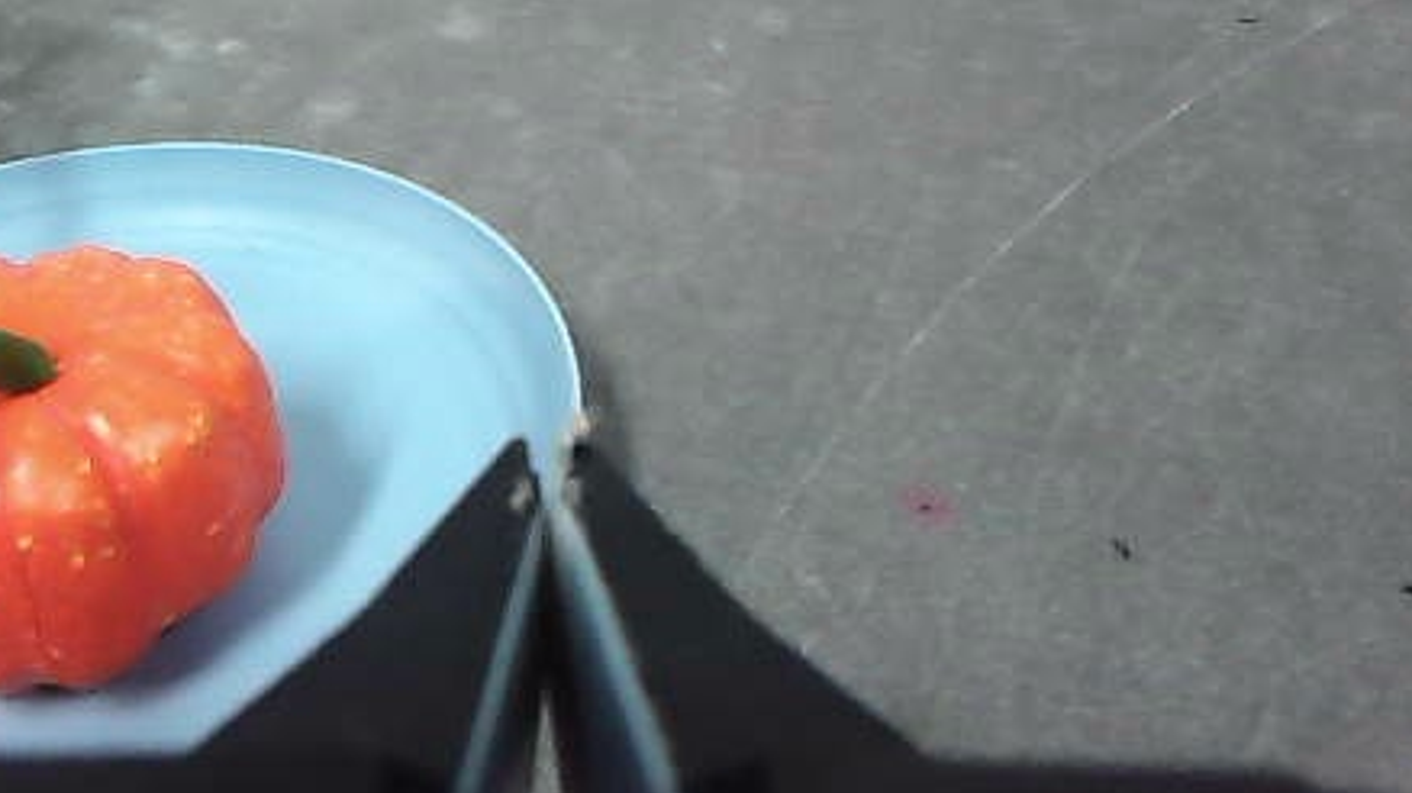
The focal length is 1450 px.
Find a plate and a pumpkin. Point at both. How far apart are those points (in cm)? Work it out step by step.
Plate: pixel (411, 301), depth ≈ 34.0 cm
Pumpkin: pixel (46, 459), depth ≈ 23.3 cm
Gap across the image ≈ 5.1 cm
Depth gap = 34.0 − 23.3 = 10.7 cm
Straight-line distance = √(gap across the image² + depth gap²) = √(5.1² + 10.7²) = 11.9 cm
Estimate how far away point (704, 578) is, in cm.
10.1
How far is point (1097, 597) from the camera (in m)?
0.274
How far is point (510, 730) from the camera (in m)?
0.102
